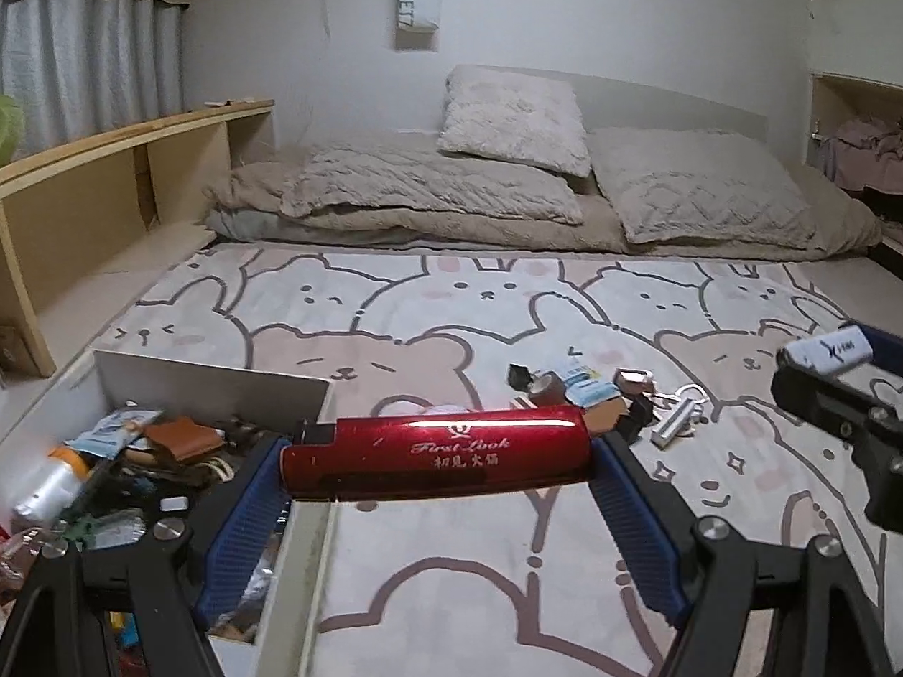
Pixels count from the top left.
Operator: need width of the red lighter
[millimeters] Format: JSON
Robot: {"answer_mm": 21}
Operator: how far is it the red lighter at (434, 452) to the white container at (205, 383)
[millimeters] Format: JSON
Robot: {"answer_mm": 321}
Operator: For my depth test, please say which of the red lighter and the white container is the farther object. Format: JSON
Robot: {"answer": "white container"}
